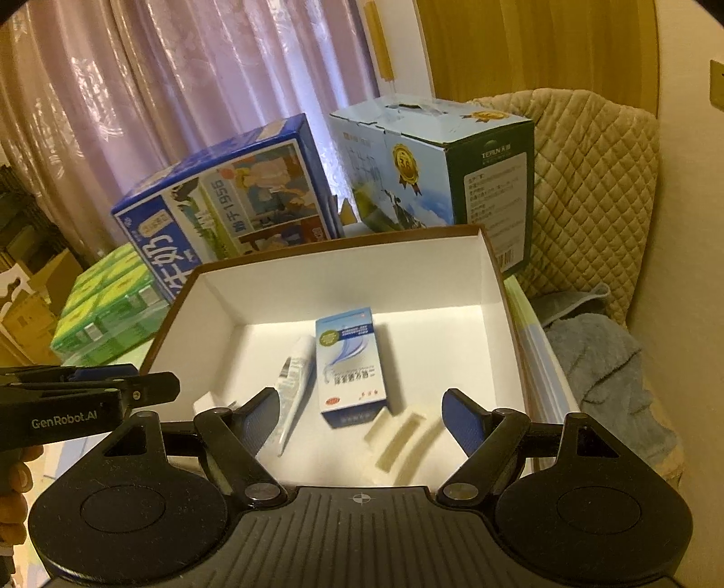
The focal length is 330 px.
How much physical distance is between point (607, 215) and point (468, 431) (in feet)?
2.01

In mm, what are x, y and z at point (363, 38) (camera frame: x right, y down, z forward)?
(7, -954, 890)

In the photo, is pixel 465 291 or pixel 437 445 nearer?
pixel 437 445

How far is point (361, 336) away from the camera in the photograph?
1.141 ft

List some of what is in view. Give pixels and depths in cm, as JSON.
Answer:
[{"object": "tube", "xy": [294, 385], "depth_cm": 35.7}, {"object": "white tray", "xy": [362, 281], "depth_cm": 37.9}]

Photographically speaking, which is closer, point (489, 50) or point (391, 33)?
point (489, 50)

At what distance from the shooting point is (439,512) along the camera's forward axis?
52 mm

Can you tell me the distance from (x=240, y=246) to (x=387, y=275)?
0.20 m

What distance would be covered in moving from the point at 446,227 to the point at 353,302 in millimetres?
147

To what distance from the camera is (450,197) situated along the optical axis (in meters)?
0.29

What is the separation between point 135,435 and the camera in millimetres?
71

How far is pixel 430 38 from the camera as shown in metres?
0.35

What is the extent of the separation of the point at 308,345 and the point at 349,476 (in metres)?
0.16

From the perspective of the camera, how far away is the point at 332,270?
372mm

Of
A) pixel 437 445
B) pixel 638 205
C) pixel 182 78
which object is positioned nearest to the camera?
pixel 437 445

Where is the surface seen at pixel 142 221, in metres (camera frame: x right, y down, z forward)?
(-0.287, -0.120, 0.366)

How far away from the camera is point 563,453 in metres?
0.06

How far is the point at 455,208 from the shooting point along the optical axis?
0.30 m
